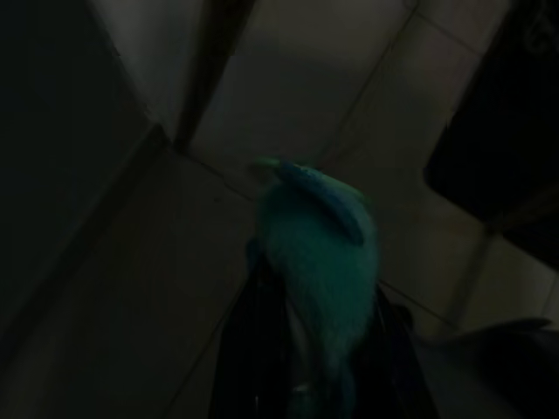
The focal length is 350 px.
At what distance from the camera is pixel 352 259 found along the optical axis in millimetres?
77

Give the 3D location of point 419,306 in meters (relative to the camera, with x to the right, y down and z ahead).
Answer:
(0.279, 0.191, 0.689)

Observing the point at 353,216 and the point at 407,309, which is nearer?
the point at 353,216

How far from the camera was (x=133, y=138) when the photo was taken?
61.7 centimetres

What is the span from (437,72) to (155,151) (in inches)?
25.54

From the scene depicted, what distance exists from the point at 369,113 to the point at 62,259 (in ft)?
2.15

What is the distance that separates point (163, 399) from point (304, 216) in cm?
65.7

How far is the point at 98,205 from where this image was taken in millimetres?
602

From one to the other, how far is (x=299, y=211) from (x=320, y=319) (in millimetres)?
25

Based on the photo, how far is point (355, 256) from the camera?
7.7 cm

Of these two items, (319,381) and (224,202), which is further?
(224,202)

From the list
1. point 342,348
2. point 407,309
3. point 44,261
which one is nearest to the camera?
point 342,348

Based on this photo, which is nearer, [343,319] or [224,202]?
[343,319]

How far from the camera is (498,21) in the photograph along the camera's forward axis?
0.83 m

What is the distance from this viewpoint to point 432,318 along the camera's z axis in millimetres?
692

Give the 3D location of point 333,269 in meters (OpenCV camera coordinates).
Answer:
(0.012, 0.013, 0.075)

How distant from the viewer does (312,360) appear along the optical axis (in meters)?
0.07

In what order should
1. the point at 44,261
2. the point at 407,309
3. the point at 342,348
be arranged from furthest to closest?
1. the point at 407,309
2. the point at 44,261
3. the point at 342,348

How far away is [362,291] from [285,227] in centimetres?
2.2

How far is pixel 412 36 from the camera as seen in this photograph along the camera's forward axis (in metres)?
0.80

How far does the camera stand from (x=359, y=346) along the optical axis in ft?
0.24

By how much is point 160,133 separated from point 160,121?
0.075 ft

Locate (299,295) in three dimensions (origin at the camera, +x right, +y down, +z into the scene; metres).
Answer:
(0.004, 0.018, 0.075)
